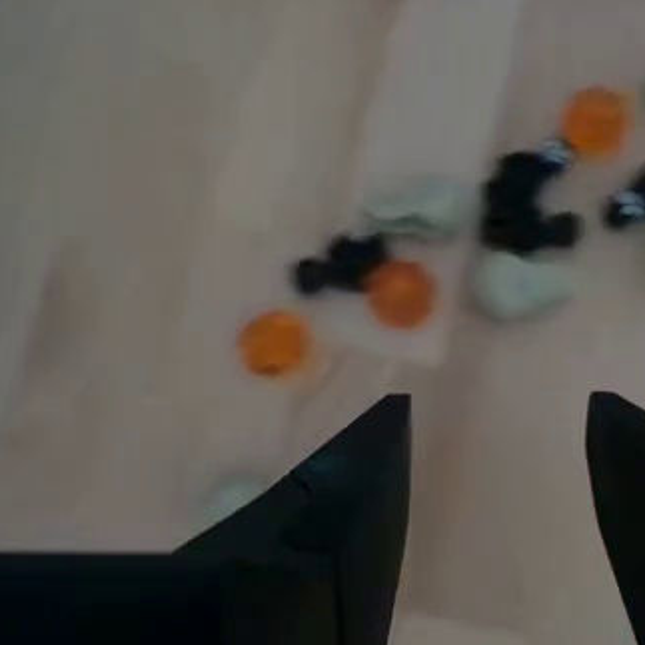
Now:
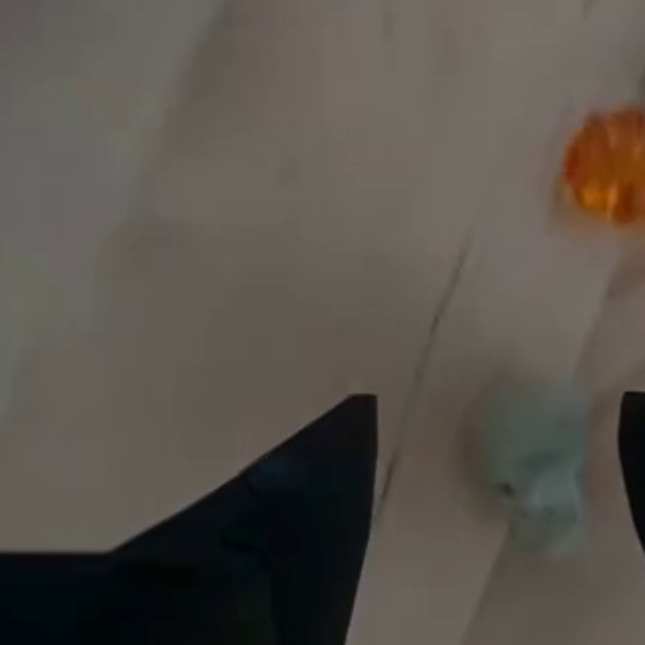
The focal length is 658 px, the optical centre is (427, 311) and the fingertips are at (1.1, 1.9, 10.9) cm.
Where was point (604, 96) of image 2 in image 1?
[264, 304]
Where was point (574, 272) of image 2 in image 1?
[262, 407]
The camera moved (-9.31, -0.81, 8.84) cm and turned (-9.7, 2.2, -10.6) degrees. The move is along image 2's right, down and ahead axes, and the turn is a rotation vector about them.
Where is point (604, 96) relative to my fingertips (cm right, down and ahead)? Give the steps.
In image 1: (264, 304)
Lens distortion: small
Without the rotation = (264, 304) rotated by (9.7, -2.2, 10.6) degrees = (248, 158)
Shift in x = 248 - 604 = -356 px
Pixels from centre = 248 - 427 = -179 px
Depth = (focal length · move right - pixels from centre · move ahead) / shift = (658 · (-9.31) - (-179) · 8.84) / (-356) = (-6125.98 - (-1582.36)) / (-356) = -4543.62 / (-356) = 12.8 cm
Right of the camera = (x - centre x) · depth / focal length = (604 - 427) · 12.8 / 658 = 3.4 cm
Down from the camera = (y - centre y) · depth / focal length = (96 - 311) · 12.8 / 658 = -4.2 cm
From the fingertips = (right, down, depth) - fingertips = (3.4, -4.2, 12.8) - (1.1, 1.9, 10.9) = (2.3, -6.1, 1.9) cm
If I closed now, would that point be between the fingertips? no
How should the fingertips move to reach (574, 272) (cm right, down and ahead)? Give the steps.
In image 1: (262, 407)
Lens distortion: small
Without the rotation = (262, 407) rotated by (9.7, -2.2, 10.6) degrees = (231, 262)
Shift in x = 231 - 574 = -343 px
Pixels from centre = 231 - 427 = -196 px
Depth = (focal length · move right - pixels from centre · move ahead) / shift = (658 · (-9.31) - (-196) · 8.84) / (-343) = (-6125.98 - (-1732.64)) / (-343) = -4393.34 / (-343) = 12.8 cm
Right of the camera = (x - centre x) · depth / focal length = (574 - 427) · 12.8 / 658 = 2.9 cm
Down from the camera = (y - centre y) · depth / focal length = (272 - 311) · 12.8 / 658 = -0.8 cm
From the fingertips = (right, down, depth) - fingertips = (2.9, -0.8, 12.8) - (1.1, 1.9, 10.9) = (1.8, -2.7, 1.9) cm
If I closed now, would that point be between the fingertips? no
